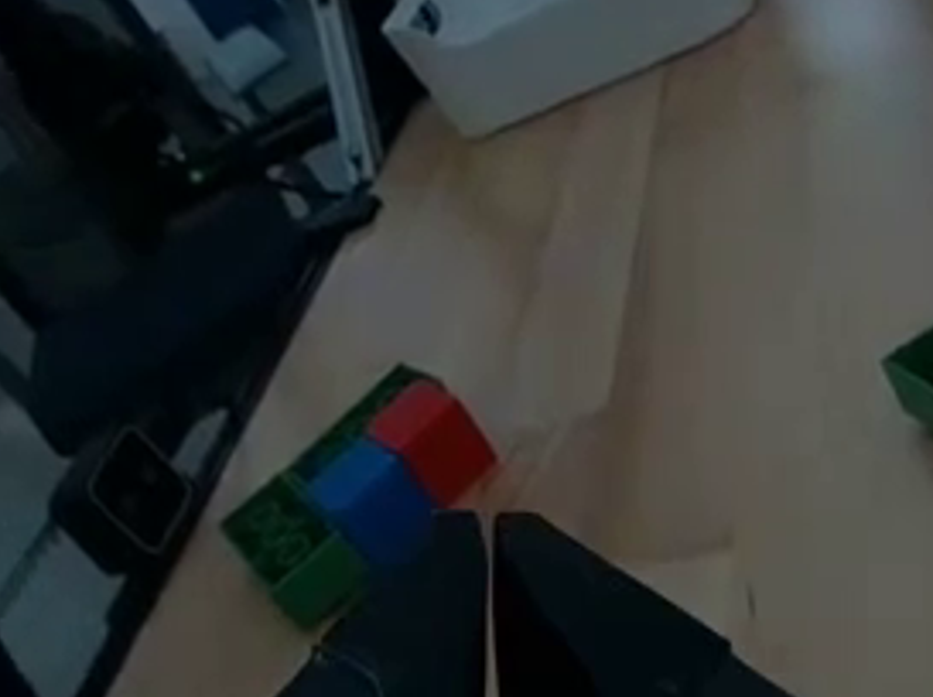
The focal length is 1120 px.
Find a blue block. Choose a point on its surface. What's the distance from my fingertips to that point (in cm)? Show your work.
Where the fingertips would meet: at (495, 553), depth ≈ 10.9 cm
Blue block: at (363, 493), depth ≈ 37.4 cm
Ahead = object depth - fingertip depth = 37.4 - 10.9 = 26.5 cm
Right of the fingertips ≈ -1.9 cm
Down from the fingertips ≈ 2.5 cm
Distance = sqrt(ahead^2 + right^2 + down^2) = sqrt(26.5^2 + (-1.9)^2 + 2.5^2) = 26.7 cm
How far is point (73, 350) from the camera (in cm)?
154.6
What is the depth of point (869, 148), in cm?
41.9
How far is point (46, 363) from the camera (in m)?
1.582
